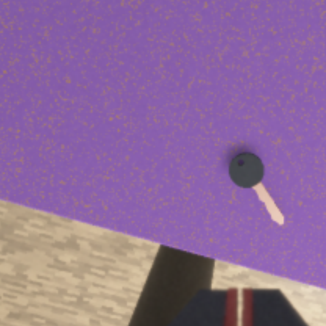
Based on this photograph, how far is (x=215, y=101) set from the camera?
30.0cm

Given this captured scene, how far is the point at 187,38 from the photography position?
0.294 metres

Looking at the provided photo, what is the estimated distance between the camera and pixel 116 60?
0.303m

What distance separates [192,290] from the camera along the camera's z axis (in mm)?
632

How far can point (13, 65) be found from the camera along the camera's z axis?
1.029 feet

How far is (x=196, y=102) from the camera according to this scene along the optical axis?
0.302 meters

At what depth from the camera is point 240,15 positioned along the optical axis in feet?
0.937
